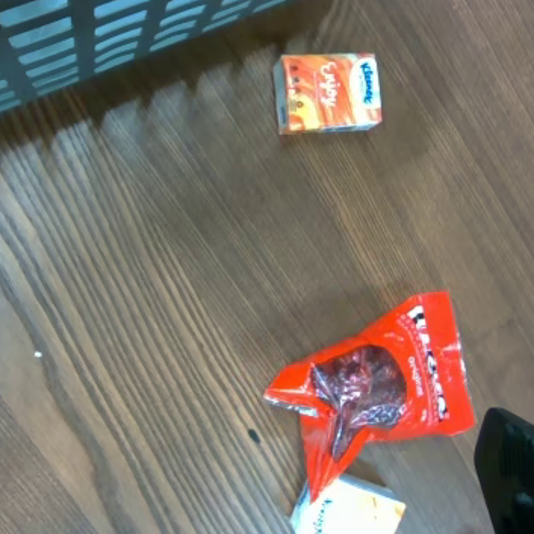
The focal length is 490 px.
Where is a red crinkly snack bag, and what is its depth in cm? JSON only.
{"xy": [377, 389], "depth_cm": 34.3}
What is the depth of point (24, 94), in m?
0.28
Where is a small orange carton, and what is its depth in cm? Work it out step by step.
Position in the image: (327, 85)
Endpoints: (278, 95), (379, 90)
Span in pixels = √((379 - 278)² + (95 - 90)²) = 101 px
Real span ≈ 7.6 cm
Distance from the camera = focal length × real span / span in pixels = 490 × 7.6 / 101 = 36.9 cm
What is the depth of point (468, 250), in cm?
40.8
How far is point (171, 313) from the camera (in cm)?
35.6
